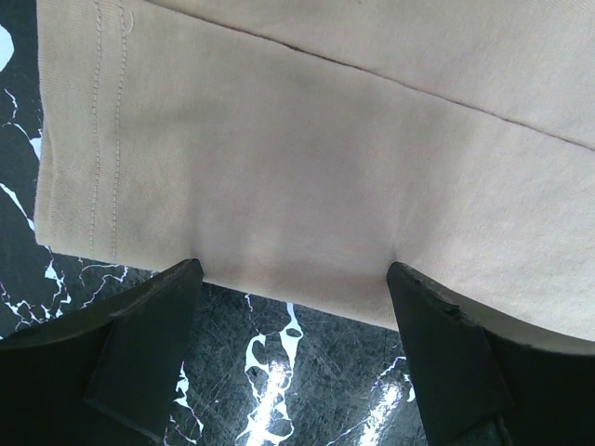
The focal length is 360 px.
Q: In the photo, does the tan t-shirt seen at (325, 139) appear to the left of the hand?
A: no
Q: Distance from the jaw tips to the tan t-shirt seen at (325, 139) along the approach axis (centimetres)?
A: Estimated 3 cm.
